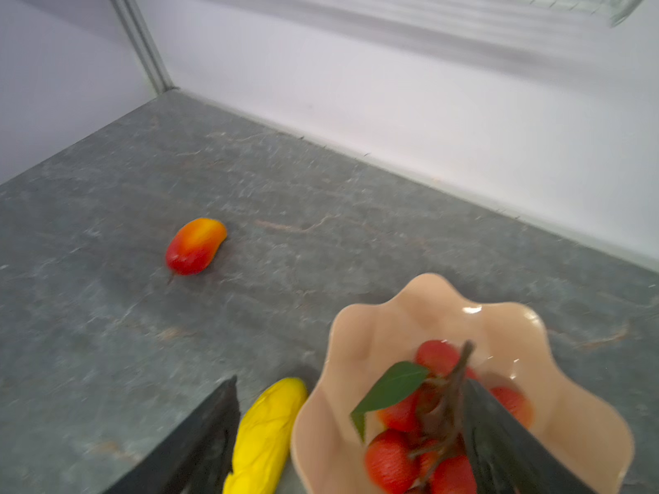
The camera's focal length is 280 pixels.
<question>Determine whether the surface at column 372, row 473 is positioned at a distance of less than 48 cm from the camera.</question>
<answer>Yes.</answer>
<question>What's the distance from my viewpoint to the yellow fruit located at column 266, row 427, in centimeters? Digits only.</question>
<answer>23</answer>
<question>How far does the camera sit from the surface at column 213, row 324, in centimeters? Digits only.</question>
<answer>33</answer>
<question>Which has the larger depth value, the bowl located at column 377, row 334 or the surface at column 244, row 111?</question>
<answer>surface at column 244, row 111</answer>
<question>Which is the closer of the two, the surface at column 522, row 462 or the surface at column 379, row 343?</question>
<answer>surface at column 522, row 462</answer>
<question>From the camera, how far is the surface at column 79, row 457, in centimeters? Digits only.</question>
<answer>27</answer>
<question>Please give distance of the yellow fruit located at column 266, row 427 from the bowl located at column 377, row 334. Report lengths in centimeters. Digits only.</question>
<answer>12</answer>
